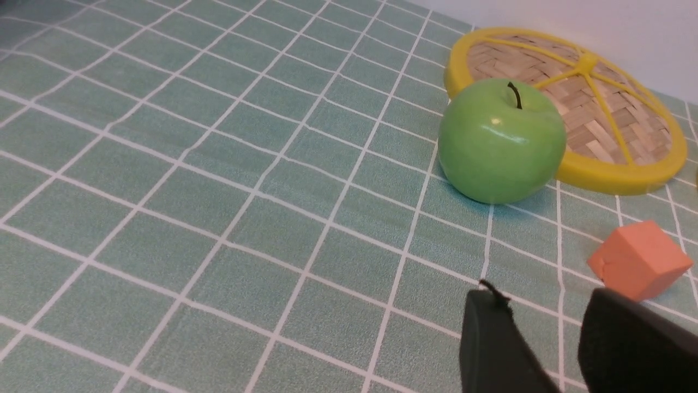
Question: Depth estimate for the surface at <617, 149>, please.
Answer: ~384 mm.

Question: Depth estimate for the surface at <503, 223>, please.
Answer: ~324 mm.

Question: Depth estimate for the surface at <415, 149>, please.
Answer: ~355 mm.

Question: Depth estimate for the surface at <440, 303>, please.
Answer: ~266 mm.

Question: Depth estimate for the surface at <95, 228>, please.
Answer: ~243 mm.

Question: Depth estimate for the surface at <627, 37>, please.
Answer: ~504 mm.

